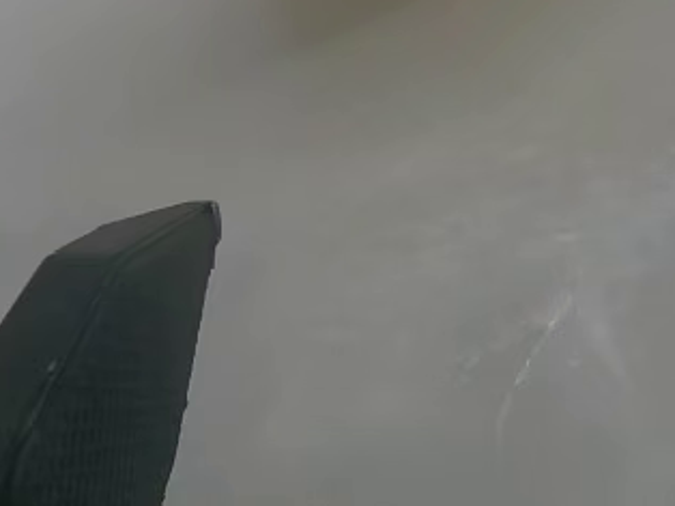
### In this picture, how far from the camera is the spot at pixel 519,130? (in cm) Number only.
20.7

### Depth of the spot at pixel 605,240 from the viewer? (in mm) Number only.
188

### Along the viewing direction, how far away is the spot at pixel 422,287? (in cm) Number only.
18.6

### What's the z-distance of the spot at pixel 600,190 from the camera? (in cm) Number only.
19.6

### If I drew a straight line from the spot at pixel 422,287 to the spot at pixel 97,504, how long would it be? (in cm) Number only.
12.0

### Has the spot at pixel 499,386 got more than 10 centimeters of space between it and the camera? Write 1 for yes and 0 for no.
1

